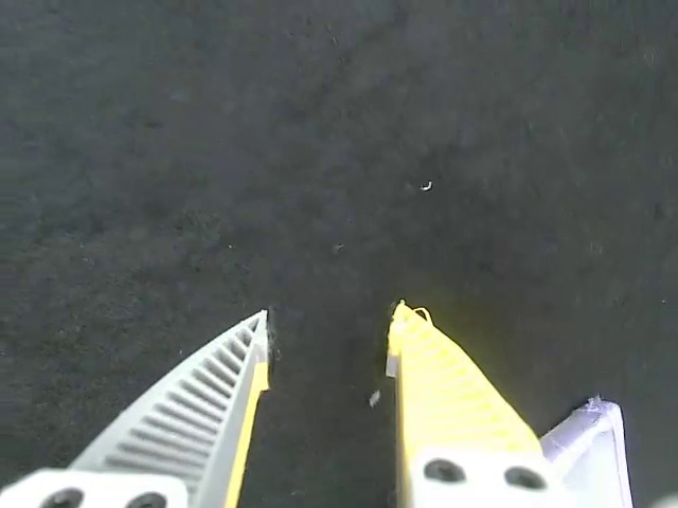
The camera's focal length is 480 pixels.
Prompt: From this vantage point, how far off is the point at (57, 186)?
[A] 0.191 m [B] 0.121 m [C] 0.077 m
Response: [A]

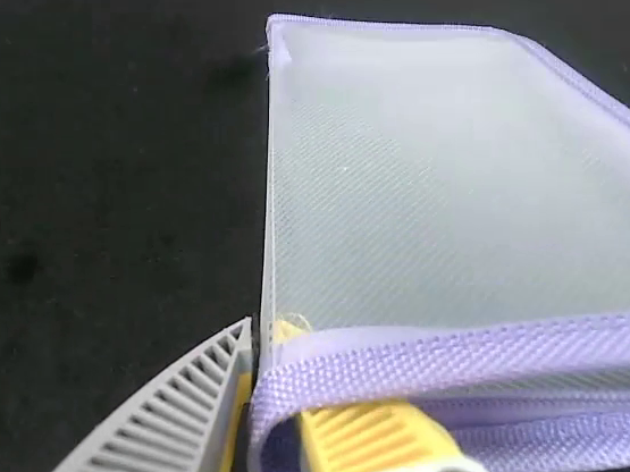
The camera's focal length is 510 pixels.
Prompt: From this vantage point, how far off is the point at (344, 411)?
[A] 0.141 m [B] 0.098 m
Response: [B]

